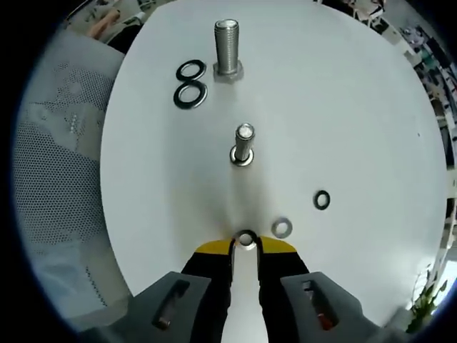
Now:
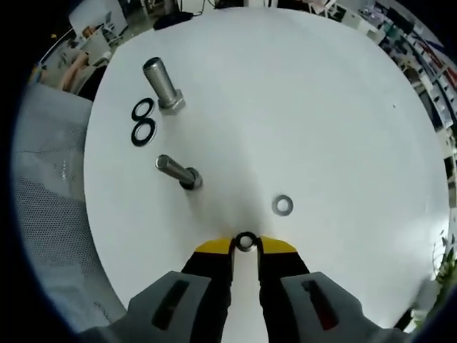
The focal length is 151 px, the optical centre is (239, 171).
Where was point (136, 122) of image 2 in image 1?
[181, 82]
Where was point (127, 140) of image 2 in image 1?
[168, 99]
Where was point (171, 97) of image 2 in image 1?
[231, 65]
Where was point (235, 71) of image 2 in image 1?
[295, 60]
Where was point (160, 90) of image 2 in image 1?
[223, 55]
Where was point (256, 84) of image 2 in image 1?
[314, 79]
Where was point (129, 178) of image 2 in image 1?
[163, 140]
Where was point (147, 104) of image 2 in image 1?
[197, 66]
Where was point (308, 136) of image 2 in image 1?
[351, 144]
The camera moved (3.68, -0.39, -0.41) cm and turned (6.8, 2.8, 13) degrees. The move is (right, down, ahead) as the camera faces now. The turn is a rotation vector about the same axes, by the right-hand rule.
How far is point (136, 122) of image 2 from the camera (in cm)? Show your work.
In image 1: (181, 82)
Lens distortion: too large to triangulate
Depth ≈ 14.6 cm
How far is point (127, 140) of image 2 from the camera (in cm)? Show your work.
In image 1: (168, 99)
Lens distortion: too large to triangulate
Depth ≈ 14.1 cm
